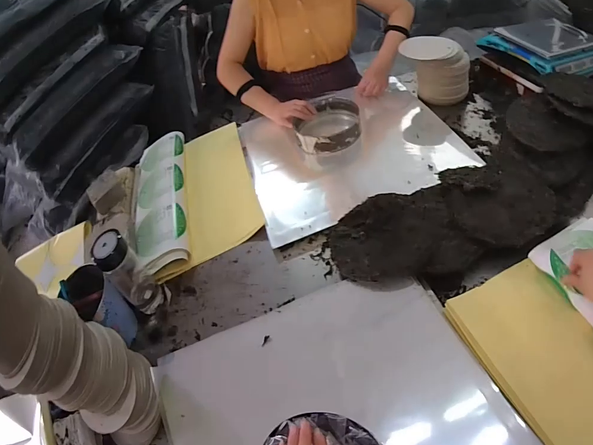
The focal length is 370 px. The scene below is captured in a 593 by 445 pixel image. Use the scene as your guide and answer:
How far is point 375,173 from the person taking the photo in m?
0.81

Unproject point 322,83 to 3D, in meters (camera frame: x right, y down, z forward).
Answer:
(0.060, -0.410, 1.050)

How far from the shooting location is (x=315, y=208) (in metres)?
0.79

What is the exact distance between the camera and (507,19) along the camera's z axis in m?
1.84

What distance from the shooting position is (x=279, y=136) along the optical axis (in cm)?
102.7

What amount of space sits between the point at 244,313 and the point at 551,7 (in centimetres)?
171.2

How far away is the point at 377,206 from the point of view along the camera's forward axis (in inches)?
26.98

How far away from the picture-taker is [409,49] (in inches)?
34.18

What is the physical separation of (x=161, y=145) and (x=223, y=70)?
0.931ft

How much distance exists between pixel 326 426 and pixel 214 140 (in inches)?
33.10

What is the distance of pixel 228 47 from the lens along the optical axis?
1005mm

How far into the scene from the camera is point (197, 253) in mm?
789

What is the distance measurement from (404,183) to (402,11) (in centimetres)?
61.9

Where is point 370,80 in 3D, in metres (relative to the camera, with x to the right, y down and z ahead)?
(0.198, -0.413, 1.000)

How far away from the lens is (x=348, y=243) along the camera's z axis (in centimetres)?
66.1

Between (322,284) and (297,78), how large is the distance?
2.174ft

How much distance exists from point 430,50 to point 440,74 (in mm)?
73

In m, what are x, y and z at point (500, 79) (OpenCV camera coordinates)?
(0.599, -0.445, 0.934)
